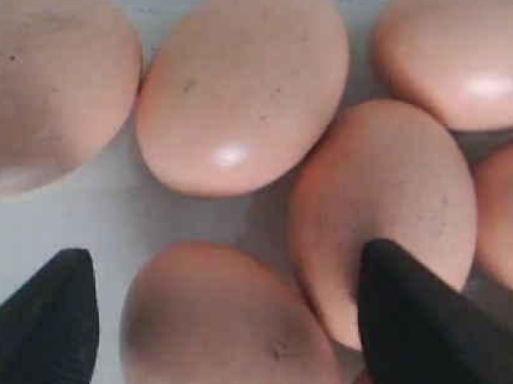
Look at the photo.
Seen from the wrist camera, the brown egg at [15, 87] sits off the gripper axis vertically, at 38 mm up.
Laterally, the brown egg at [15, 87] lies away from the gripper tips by 41 mm to the left.
